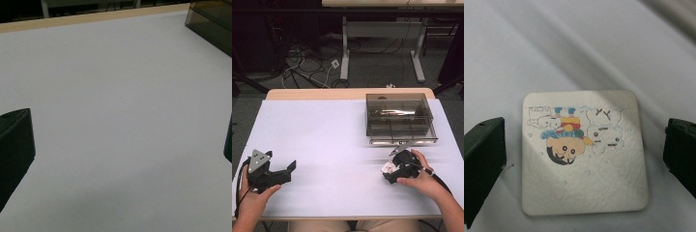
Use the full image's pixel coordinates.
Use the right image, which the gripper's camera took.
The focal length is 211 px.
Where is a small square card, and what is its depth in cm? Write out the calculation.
Pixel: (584, 153)
Edges: (579, 91), (585, 213)
Span in the image = sqrt((585 - 579)**2 + (213 - 91)**2) = 122 px
True span ~ 5.8 cm
Depth = focal length * true span / span in the image = 211 * 5.8 / 122 = 10.0 cm
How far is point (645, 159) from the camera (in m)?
0.11
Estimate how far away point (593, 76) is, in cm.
11.7
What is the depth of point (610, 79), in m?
0.12
